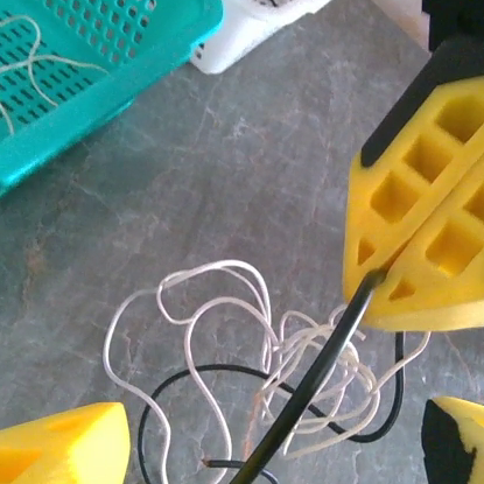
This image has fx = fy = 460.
Which side of the image, left or right, is nearer to the teal basket at pixel [137, 25]?
Options: left | right
left

If this photo were flipped top-to-bottom, on which side would the teal basket at pixel [137, 25] appear, left or right?
Options: left | right
left

